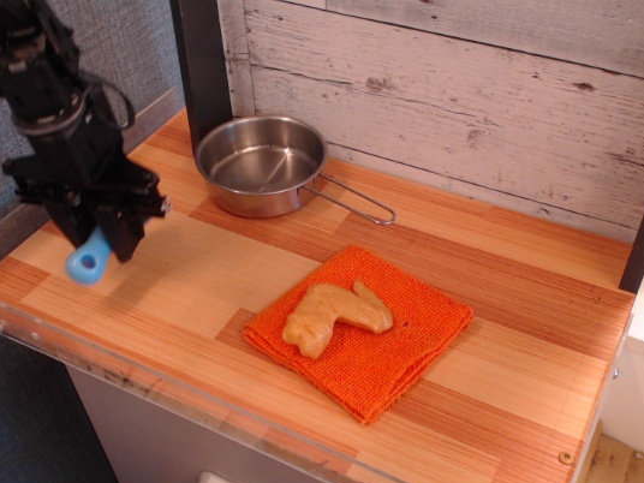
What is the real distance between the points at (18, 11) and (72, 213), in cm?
14.5
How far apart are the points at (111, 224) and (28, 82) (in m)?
0.096
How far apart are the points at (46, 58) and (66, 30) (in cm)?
3.1
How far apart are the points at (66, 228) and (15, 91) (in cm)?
10.1
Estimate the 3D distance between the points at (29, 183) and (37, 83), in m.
0.100
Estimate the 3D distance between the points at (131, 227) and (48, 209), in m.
0.050
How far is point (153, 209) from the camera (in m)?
0.436
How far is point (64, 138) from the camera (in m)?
0.398
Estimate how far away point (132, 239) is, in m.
0.470
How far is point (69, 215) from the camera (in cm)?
44.8
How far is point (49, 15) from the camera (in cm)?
36.5
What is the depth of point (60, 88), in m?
0.384
